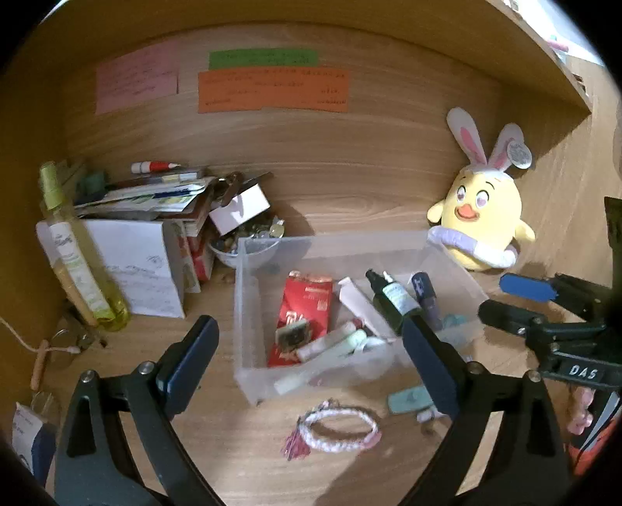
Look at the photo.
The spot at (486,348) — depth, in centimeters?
Depth: 23.4 cm.
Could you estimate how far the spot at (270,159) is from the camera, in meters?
0.325 m, roughly.
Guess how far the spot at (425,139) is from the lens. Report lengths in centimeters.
It's about 34.1 cm away.
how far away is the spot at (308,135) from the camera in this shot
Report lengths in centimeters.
Maybe 31.4 cm.
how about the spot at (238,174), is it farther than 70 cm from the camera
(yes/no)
no
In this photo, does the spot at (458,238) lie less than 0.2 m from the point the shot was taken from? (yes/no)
no
